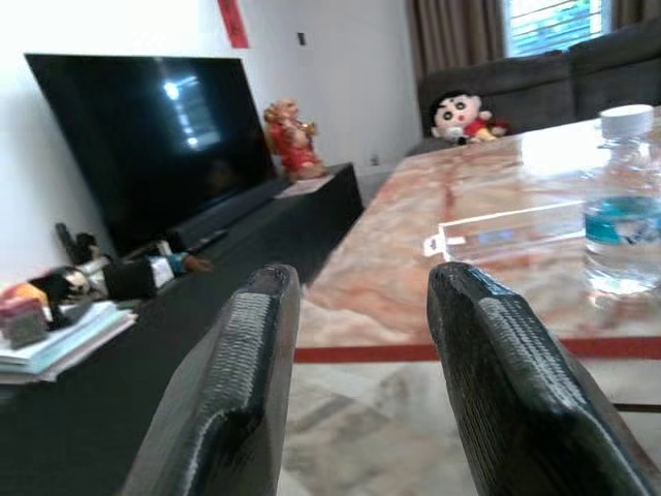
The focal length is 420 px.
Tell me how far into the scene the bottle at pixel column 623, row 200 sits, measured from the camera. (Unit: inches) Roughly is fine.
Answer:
12 inches
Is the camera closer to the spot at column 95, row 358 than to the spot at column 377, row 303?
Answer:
No
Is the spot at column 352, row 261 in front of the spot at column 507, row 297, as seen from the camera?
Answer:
No
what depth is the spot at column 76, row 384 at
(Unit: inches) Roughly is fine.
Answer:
33 inches
